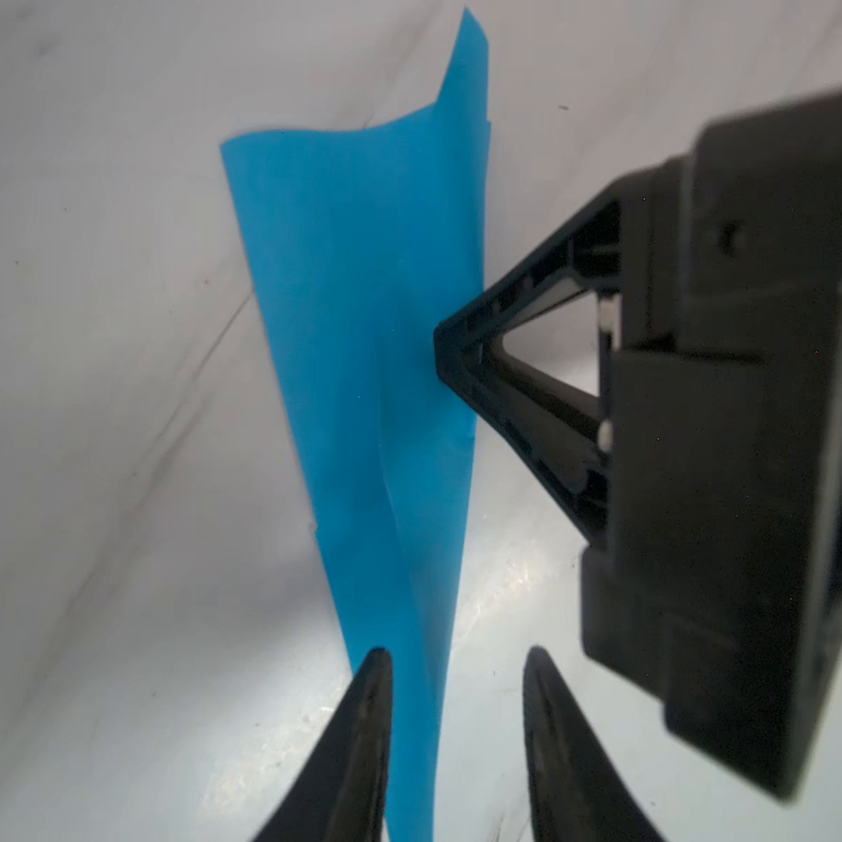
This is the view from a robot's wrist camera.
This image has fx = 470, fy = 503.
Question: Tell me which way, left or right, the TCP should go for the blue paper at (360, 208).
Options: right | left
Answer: left

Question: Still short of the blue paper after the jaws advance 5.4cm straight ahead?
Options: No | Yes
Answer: Yes

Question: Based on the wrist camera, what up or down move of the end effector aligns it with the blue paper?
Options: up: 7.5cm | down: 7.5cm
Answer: up: 7.5cm

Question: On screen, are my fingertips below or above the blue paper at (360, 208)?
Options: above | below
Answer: below

